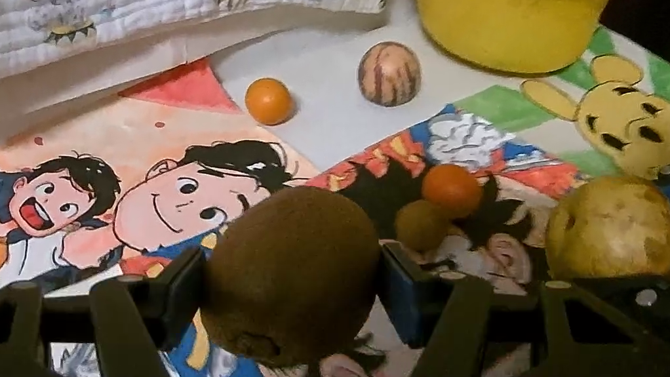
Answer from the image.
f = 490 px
(1) Viewing this photo on a small screen that starts at the top and scrolls down, which of the small orange fruit at column 269, row 101 or the brown kiwi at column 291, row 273 comes into view first?
Solution: the small orange fruit
(2) Sliding a ruler held flat across the picture from its top edge downward, which of the striped tan fruit at column 389, row 69 or the pale fruit at column 615, row 225 does the ruler reach first?
Solution: the striped tan fruit
(3) If this picture were rotated 90 degrees counterclockwise, which of the small orange fruit at column 269, row 101 or the brown kiwi would be further left?
Solution: the small orange fruit
(4) If the image were mistakenly rotated 180 degrees, which side of centre would the yellow bowl at column 495, row 24 land on, left or right?
Solution: left
(5) Turn the picture upside down. Is the pale fruit at column 615, row 225 now to the left or right of the brown kiwi?
Solution: left
(6) In standard image coordinates, where y grows downward, which of the pale fruit at column 615, row 225 or the striped tan fruit at column 389, row 69 has the smaller y value?
Solution: the striped tan fruit
